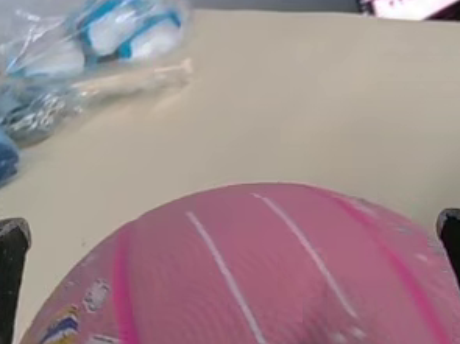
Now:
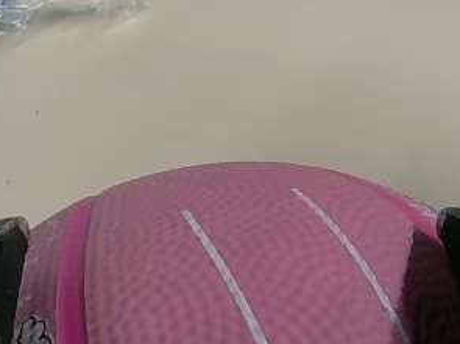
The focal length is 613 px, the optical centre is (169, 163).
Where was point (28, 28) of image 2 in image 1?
[88, 112]
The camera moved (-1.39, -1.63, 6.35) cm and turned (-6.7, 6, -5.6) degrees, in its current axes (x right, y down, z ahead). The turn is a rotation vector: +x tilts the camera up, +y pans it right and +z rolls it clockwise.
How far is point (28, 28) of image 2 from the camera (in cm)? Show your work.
Match in image 1: (88, 112)
Lens distortion: small
Corrected for the turn = (88, 112) rotated by (6.7, -6, 5.6) degrees = (29, 26)
Shift in y = 26 − 28 = -2 px, too small to triangulate
Estimated depth ≈ 51.3 cm
